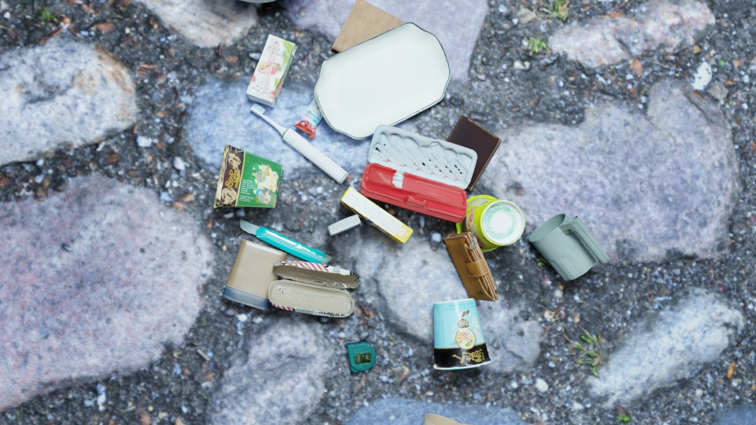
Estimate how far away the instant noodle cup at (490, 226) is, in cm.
100.1
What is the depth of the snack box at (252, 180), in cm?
97.4
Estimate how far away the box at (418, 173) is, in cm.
100.5
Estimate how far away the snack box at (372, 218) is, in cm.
99.8
